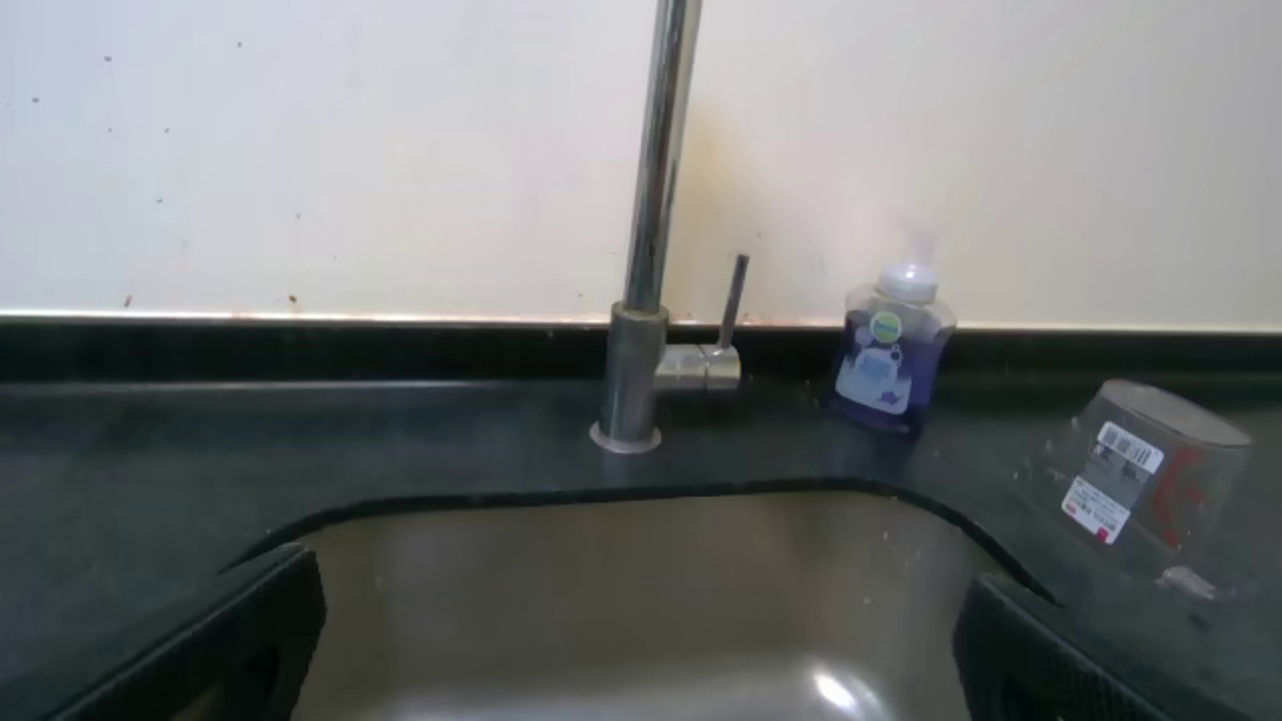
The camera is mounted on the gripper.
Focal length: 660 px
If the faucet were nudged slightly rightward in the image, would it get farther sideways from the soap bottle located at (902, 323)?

no

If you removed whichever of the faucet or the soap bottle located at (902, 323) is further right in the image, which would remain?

the faucet

